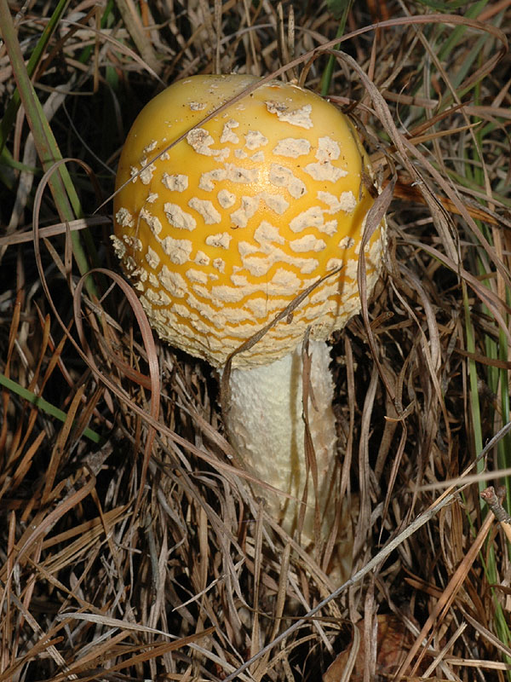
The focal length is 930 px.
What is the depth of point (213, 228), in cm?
20.6
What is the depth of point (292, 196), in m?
0.21
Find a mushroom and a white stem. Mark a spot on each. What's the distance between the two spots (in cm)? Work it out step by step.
Mushroom: pixel (252, 259), depth ~ 20.8 cm
White stem: pixel (284, 435), depth ~ 25.9 cm
Offset across the image ~ 4.5 cm
Depth offset = 25.9 - 20.8 = 5.1 cm
Distance = sqrt(offset across the image**2 + depth offset**2) = sqrt(4.5**2 + 5.1**2) = 6.8 cm
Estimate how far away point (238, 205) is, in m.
0.20
